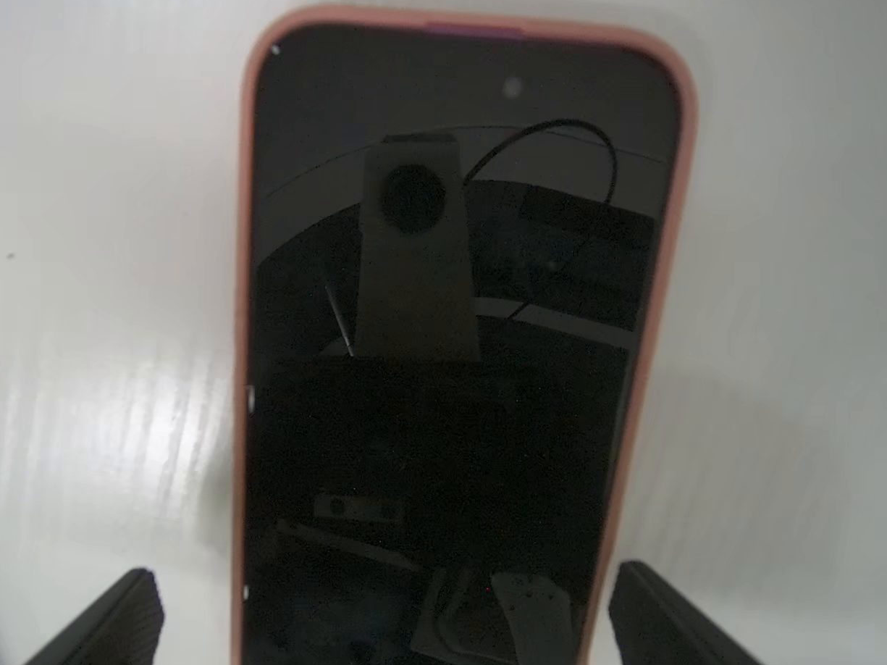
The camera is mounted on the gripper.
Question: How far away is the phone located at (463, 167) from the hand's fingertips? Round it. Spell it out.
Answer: eight centimetres

